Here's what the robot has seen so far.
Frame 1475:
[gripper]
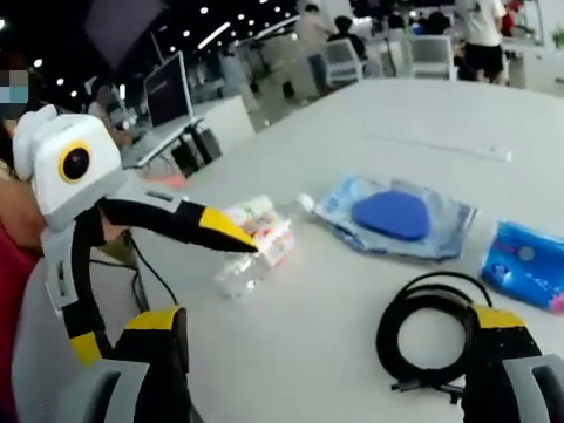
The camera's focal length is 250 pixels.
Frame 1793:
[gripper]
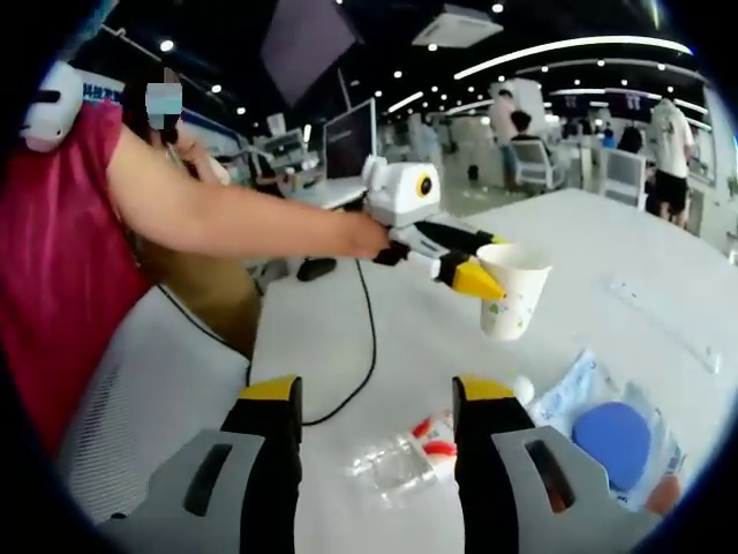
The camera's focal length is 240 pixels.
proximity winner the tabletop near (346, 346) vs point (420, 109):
tabletop near (346, 346)
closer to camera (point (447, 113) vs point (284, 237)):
point (284, 237)
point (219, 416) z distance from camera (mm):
234
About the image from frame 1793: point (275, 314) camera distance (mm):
451
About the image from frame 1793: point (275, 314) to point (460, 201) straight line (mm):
3697
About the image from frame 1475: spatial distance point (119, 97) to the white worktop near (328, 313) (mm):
4917
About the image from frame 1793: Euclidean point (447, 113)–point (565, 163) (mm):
2804
